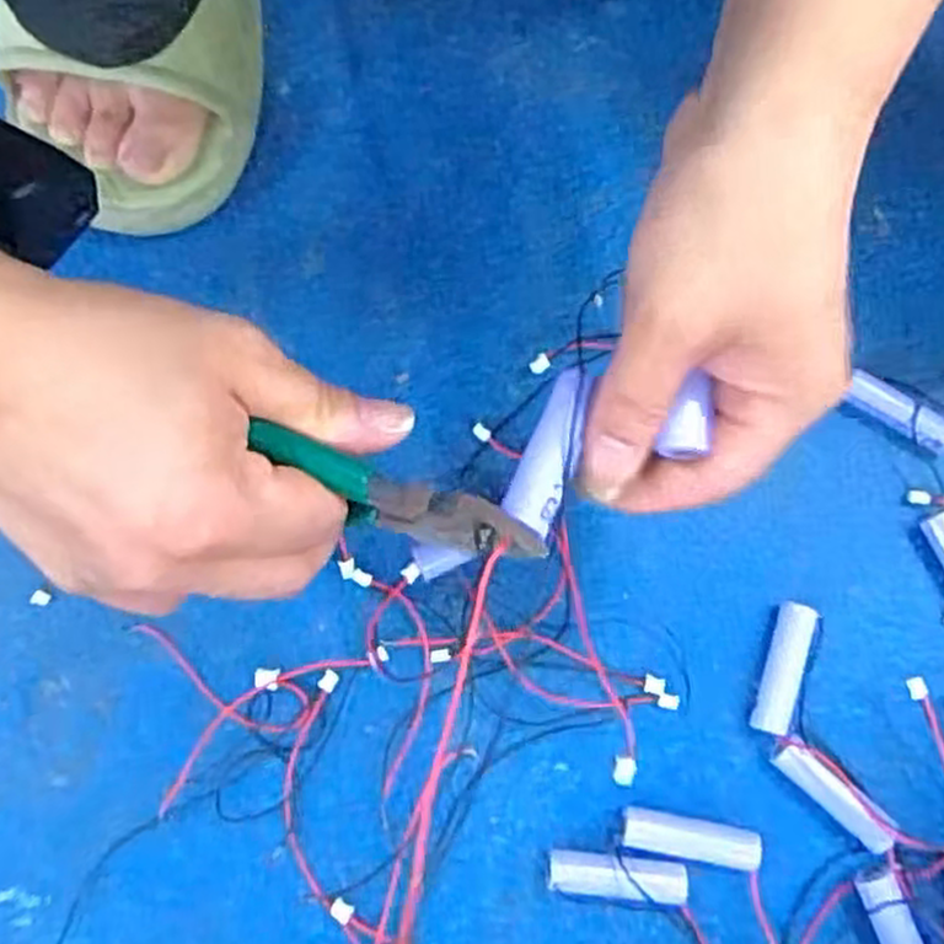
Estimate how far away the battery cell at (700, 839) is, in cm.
34.6
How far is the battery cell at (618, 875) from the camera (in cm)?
34.1
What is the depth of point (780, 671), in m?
0.355
